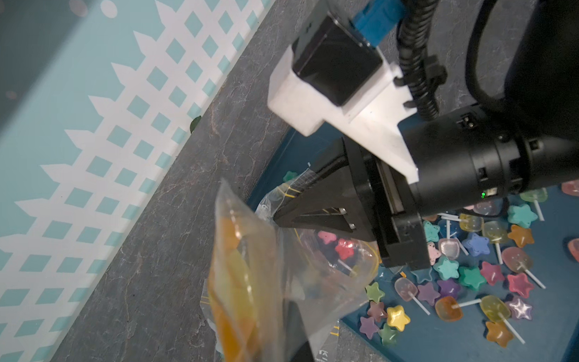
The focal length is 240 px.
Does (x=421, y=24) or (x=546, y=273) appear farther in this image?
(x=546, y=273)

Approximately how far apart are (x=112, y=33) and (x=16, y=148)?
0.208 metres

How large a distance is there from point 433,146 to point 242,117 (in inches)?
14.65

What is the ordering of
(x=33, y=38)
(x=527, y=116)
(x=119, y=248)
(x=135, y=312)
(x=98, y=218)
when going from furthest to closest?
(x=119, y=248) → (x=98, y=218) → (x=135, y=312) → (x=33, y=38) → (x=527, y=116)

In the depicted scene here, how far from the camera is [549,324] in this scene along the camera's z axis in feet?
0.775

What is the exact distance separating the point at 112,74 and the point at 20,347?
0.486 meters

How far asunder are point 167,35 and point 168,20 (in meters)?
0.022

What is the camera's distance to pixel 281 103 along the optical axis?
0.108m

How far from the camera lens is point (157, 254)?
415 millimetres

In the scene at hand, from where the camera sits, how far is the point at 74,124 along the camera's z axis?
35.9 cm

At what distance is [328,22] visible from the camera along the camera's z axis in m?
0.087

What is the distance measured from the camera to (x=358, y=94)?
0.345 feet

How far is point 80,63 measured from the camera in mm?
340

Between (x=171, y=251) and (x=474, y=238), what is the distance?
0.437 m

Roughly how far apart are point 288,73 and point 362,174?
0.252 feet

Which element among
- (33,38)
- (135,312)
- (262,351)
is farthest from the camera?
(135,312)

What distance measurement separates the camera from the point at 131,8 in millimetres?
367

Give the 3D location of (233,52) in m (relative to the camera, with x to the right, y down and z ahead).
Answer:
(-0.134, -0.282, 0.554)

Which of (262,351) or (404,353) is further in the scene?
(404,353)

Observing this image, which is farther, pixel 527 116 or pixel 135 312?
pixel 135 312

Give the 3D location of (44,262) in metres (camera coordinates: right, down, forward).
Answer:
(-0.424, 0.132, 0.390)

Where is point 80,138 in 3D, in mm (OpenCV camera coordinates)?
(-341, -64, 371)

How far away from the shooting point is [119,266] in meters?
0.433
